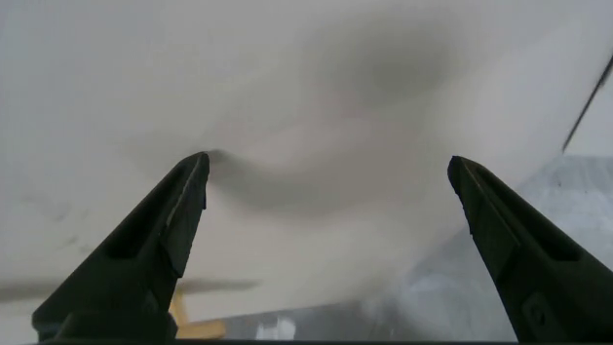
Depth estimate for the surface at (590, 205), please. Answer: approx. 0.540 m
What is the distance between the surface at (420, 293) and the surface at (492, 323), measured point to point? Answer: approx. 0.131 m
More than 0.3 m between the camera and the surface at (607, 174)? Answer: yep
